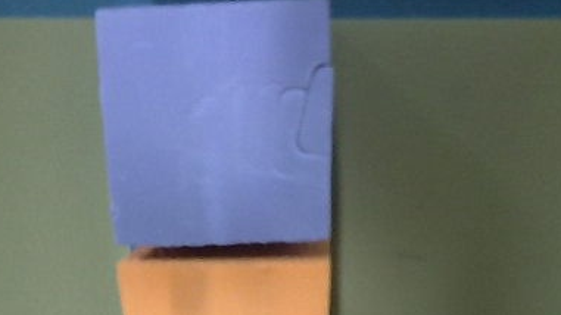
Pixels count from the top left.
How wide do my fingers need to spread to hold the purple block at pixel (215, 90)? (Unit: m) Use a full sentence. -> Width-wise, the purple block at pixel (215, 90) comes in at 0.053 metres.
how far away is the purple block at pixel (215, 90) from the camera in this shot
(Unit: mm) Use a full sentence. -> The camera sees the purple block at pixel (215, 90) at a depth of 157 millimetres.
